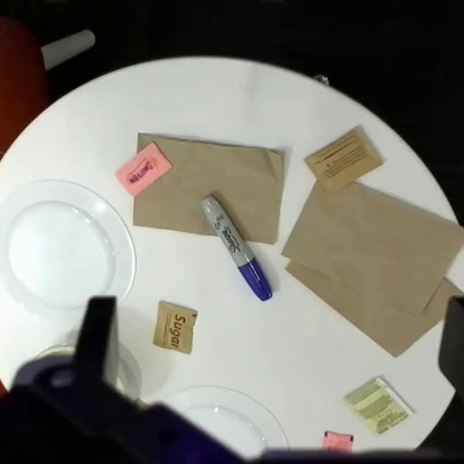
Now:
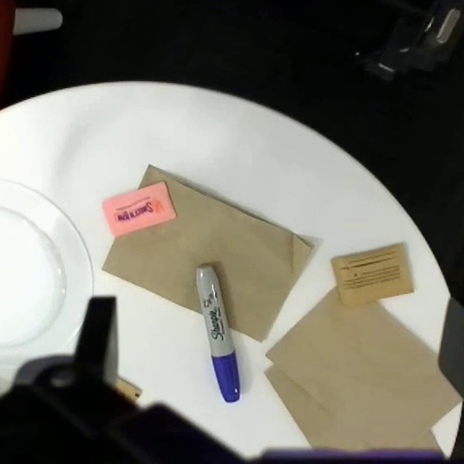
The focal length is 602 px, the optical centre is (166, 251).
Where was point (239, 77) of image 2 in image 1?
[263, 28]
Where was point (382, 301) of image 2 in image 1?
[360, 180]
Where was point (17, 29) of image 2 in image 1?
[50, 62]
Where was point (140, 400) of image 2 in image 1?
[198, 318]
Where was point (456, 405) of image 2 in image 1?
[461, 250]
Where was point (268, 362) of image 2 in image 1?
[286, 259]
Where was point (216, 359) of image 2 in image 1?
[241, 268]
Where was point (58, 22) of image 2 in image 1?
[92, 40]
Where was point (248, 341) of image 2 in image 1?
[263, 246]
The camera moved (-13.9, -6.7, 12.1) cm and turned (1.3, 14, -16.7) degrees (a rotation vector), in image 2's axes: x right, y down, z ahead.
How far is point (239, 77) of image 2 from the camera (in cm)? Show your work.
In image 1: (263, 28)
Lens distortion: small
Corrected for the turn = (263, 28) rotated by (-1.3, -14, 16.7) degrees = (173, 63)
Shift in x = 173 - 239 = -66 px
Pixels from centre = 173 - 166 = 7 px
Depth = (focal length · move right - pixels from centre · move ahead) / shift = (602 · (-13.9) - 7 · 12.1) / (-66) = (-8367.8 - 84.7) / (-66) = -8452.5 / (-66) = 128.1 cm
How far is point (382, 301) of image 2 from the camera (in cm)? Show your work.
In image 1: (360, 180)
Lens distortion: small
Corrected for the turn = (360, 180) rotated by (-1.3, -14, 16.7) degrees = (218, 232)
Shift in x = 218 - 382 = -164 px
Pixels from centre = 218 - 166 = 52 px
Depth = (focal length · move right - pixels from centre · move ahead) / shift = (602 · (-13.9) - 52 · 12.1) / (-164) = (-8367.8 - 629.2) / (-164) = -8997 / (-164) = 54.9 cm
